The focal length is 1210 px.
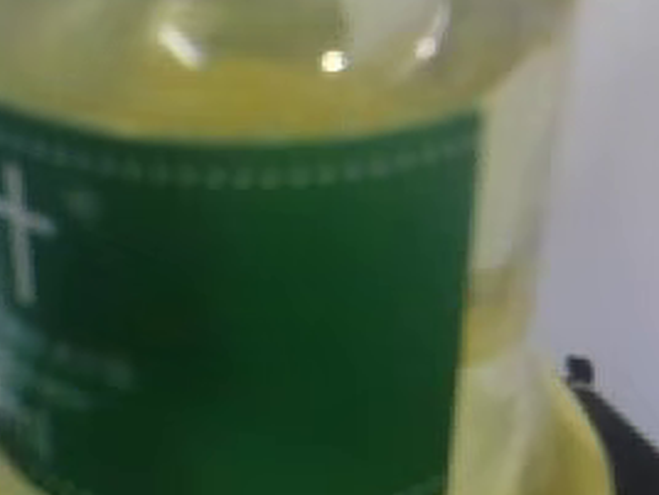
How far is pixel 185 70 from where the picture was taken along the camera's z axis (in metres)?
0.340

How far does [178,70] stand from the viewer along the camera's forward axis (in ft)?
1.112

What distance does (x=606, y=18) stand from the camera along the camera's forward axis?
0.385 m

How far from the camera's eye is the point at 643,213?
1.169 ft

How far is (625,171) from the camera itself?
0.362m

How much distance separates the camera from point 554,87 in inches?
14.55

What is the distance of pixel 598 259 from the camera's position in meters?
0.348
